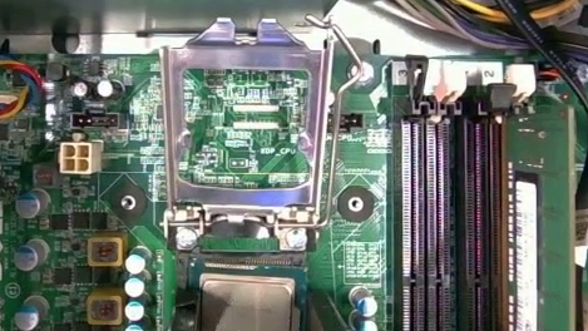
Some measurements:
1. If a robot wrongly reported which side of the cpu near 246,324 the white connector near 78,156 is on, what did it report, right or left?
right
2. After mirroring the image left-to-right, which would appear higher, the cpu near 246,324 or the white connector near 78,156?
the white connector
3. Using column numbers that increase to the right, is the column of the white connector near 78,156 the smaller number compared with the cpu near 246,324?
yes
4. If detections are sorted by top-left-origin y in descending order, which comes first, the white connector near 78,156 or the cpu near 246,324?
the cpu
